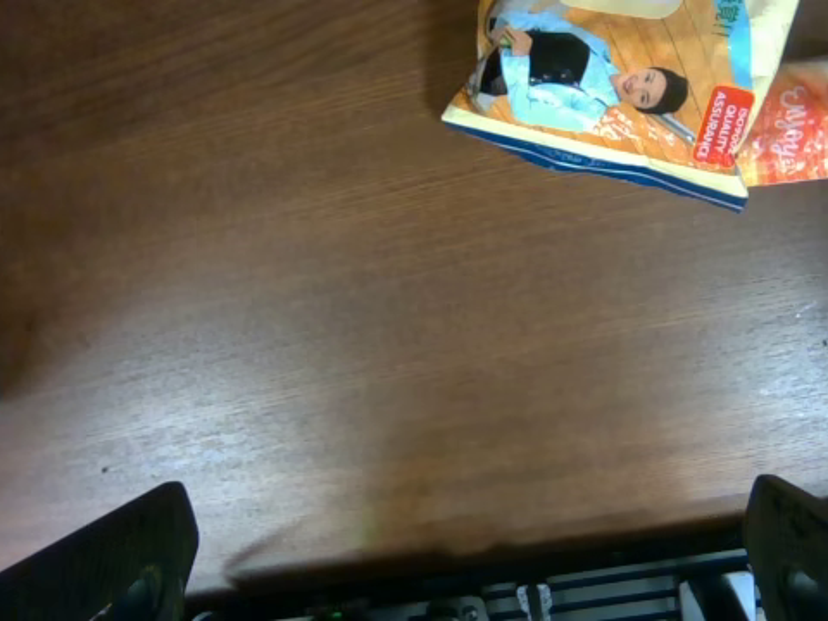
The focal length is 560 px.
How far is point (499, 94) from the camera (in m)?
0.24
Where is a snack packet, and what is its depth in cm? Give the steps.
Location: (616, 88)
Endpoints: (478, 40), (761, 104)
Span in pixels = sqrt((761 - 478)^2 + (104 - 40)^2) = 290 px
Actual span: about 11.5 cm
Depth = focal length * actual span / span in pixels = 560 * 11.5 / 290 = 22.2 cm
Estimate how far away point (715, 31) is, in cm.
20.3
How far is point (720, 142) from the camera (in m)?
0.21
